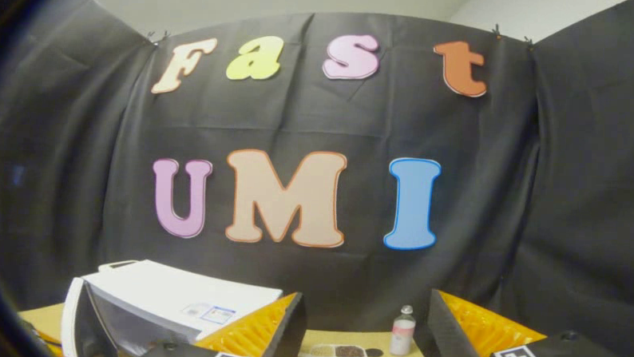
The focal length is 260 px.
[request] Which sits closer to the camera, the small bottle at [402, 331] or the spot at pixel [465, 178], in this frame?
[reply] Looks like the small bottle at [402, 331].
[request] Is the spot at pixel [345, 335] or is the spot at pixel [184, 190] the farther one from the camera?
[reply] Looks like the spot at pixel [184, 190].
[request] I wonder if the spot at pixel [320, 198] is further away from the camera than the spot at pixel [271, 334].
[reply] Yes
